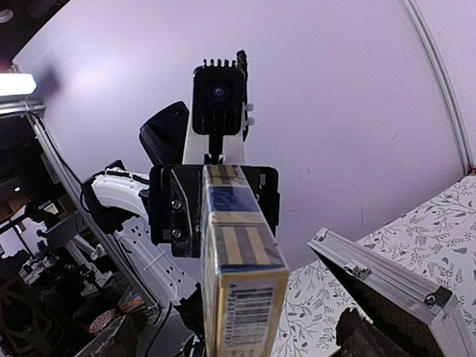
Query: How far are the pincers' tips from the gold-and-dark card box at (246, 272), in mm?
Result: Approx. 34 millimeters
